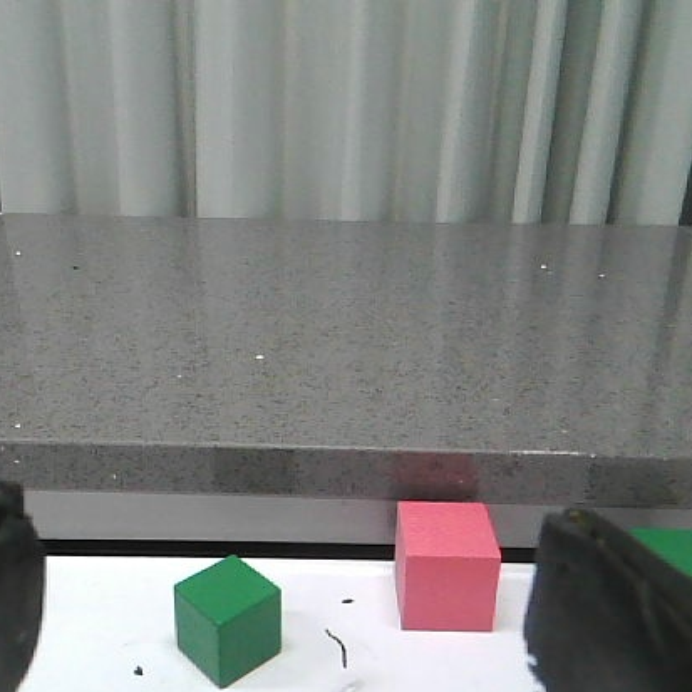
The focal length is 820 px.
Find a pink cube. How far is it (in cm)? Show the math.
Location: (448, 557)
Endpoints: (448, 503), (448, 629)
Size in the image = 629 − 503 = 126 px
Physical size ≈ 8.1 cm
Distance from the camera = focal length × physical size / size in the image = 820 × 8.1 / 126 = 52.7 cm
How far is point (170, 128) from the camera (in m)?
1.132
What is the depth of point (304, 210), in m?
1.183
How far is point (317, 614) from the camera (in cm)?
55.3
